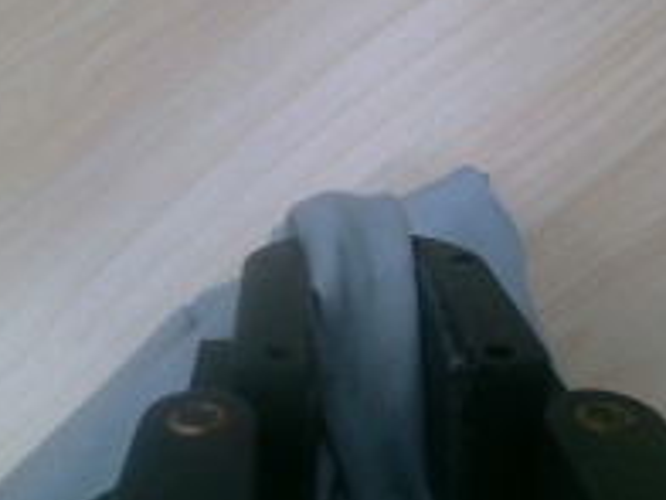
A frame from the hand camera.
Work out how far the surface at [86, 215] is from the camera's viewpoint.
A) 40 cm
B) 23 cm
B)
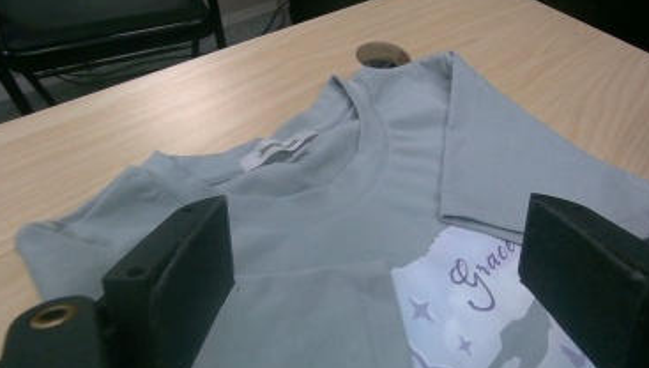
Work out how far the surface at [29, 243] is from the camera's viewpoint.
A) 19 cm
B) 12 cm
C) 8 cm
A)
